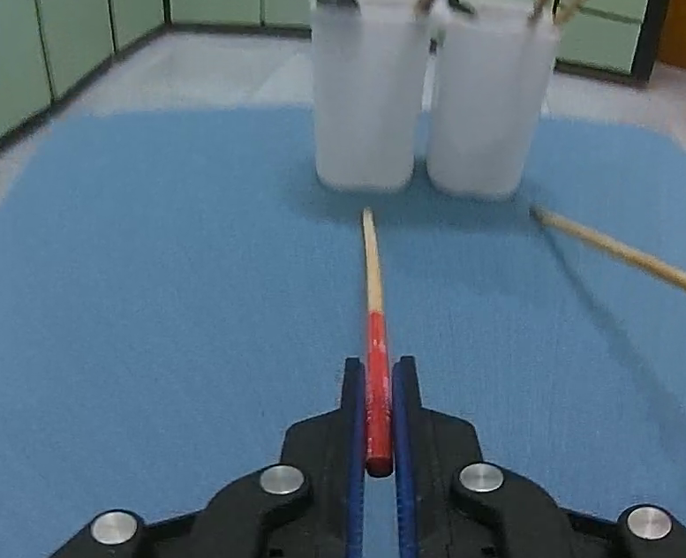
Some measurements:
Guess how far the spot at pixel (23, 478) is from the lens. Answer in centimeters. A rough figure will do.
19 cm
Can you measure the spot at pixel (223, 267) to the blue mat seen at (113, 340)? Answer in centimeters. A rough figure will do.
7 cm
